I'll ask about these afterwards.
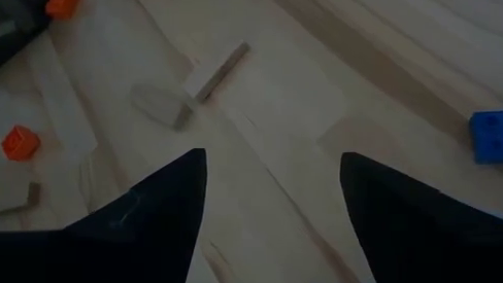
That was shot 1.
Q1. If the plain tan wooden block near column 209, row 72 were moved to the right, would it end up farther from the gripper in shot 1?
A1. No

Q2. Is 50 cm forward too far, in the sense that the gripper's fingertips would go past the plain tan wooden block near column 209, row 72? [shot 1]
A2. Yes

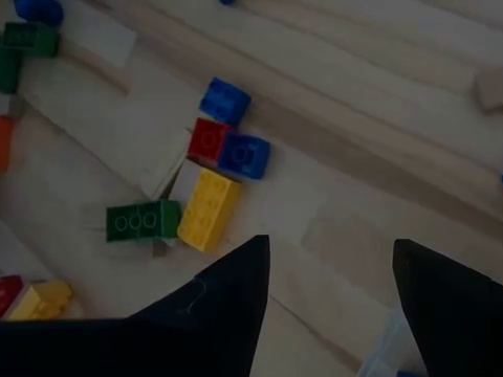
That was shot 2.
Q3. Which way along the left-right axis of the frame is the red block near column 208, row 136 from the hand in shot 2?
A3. left

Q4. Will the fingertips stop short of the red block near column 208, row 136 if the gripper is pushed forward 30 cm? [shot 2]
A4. No

